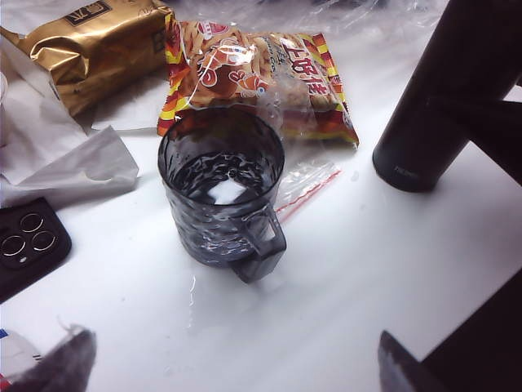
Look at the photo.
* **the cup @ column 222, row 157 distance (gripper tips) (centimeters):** 19.3
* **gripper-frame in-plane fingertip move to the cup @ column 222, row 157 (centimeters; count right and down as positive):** (-2.7, 2.8)
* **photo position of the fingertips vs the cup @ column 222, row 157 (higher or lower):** lower
